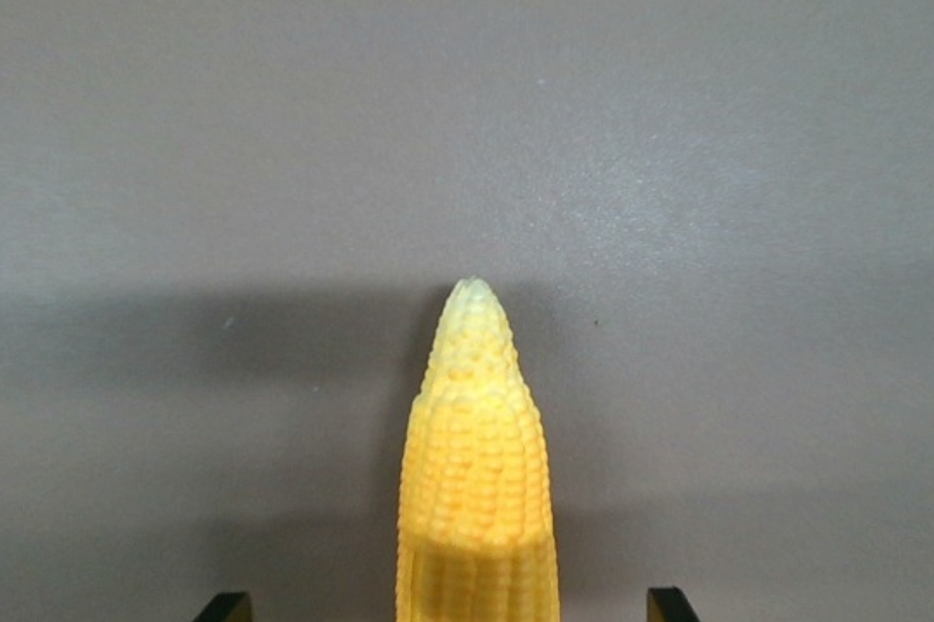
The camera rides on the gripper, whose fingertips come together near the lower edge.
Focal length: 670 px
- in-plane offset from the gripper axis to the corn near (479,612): Right 0.7 cm, then down 0.4 cm.
